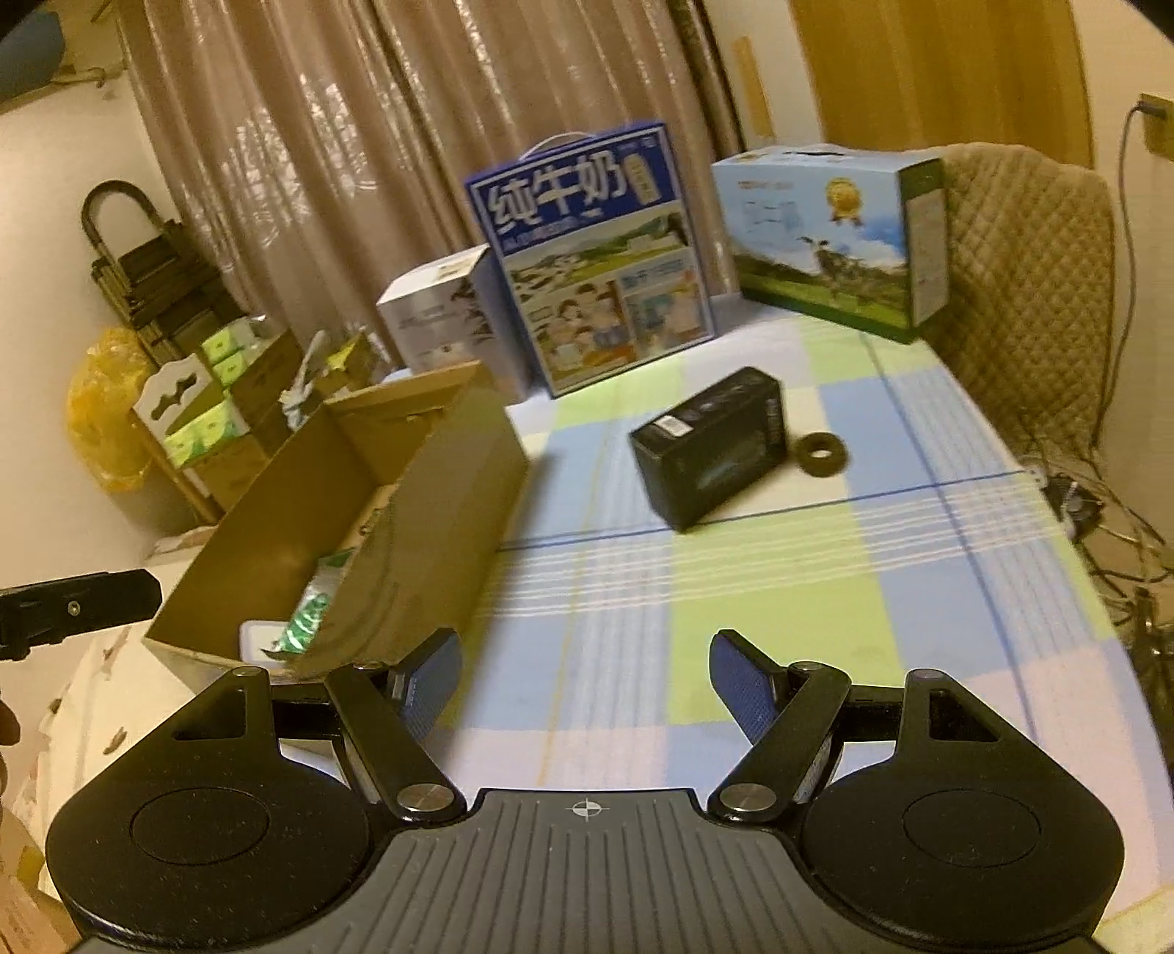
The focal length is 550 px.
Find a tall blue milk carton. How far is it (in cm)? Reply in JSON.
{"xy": [594, 257], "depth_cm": 56.2}
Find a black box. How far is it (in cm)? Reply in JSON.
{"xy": [708, 448], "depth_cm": 40.5}
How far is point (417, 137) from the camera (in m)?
1.262
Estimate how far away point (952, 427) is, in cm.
41.8
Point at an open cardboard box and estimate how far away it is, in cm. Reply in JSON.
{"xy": [439, 483], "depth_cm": 40.6}
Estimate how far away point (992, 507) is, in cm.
34.3
